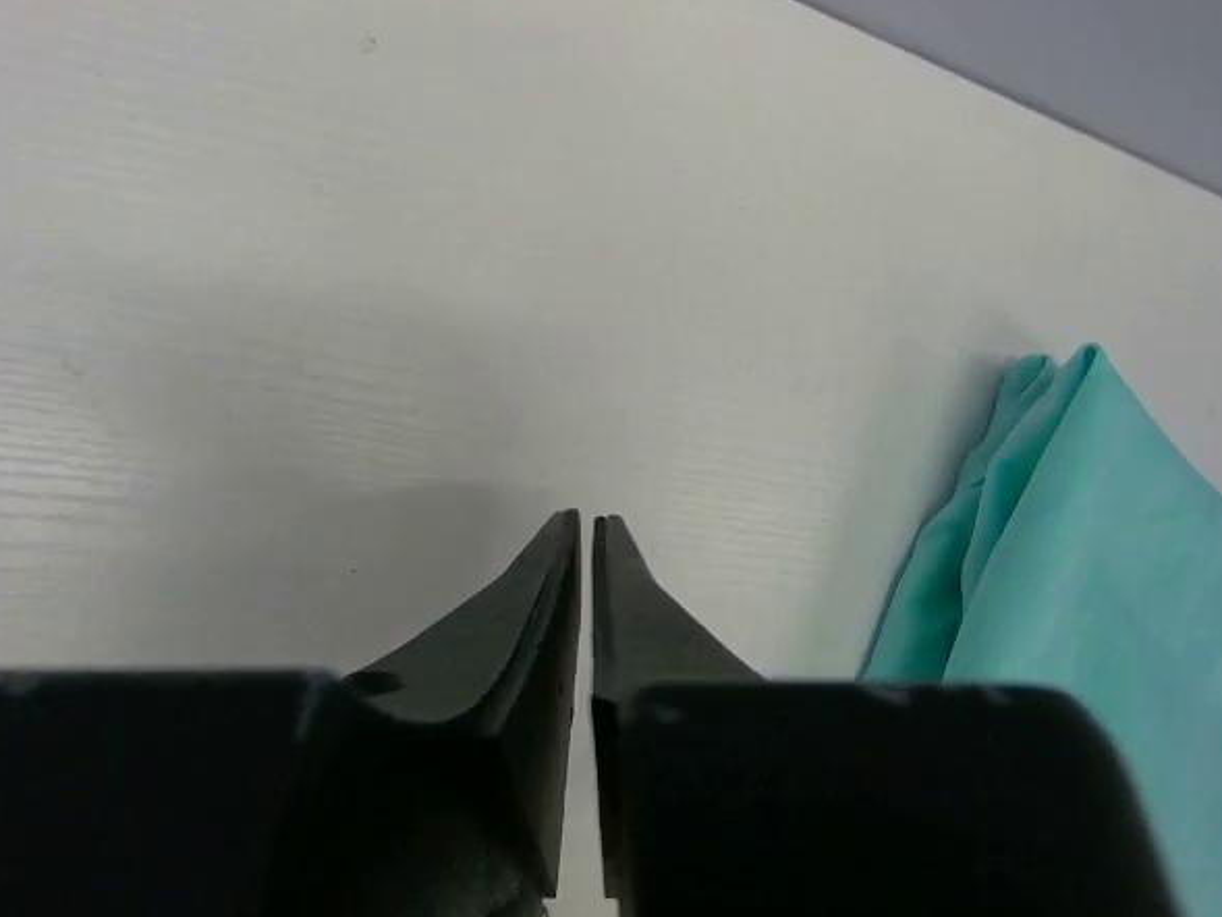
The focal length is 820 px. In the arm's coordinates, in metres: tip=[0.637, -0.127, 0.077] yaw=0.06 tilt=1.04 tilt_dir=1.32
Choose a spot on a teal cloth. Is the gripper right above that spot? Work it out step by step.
Teal cloth: at (1086, 569)
Going straight down, the gripper lands at: (498, 520)
Error right in the image ≈ 0.171 m
Error up in the image ≈ -0.013 m
Image right, in the arm's axes = (cos(yaw), sin(yaw)) = (cos(0.06), sin(0.06)) = (0.998, 0.060)
Image up, in the arm's axes = (-sin(yaw), cos(yaw)) = (-0.060, 0.998)
Move = error right × image right + error up × image up = 0.171 × (0.998, 0.060) + (-0.013) × (-0.060, 0.998) = (0.171, -0.003) m
Goal = tip + move = (0.637, -0.127) + (0.171, -0.003) = (0.808, -0.130) m
Length of the move = √(0.171² + (-0.003)²) = 0.171 m
Lined up (within 0.02 m)? 0.171 ≥ 0.02, so no
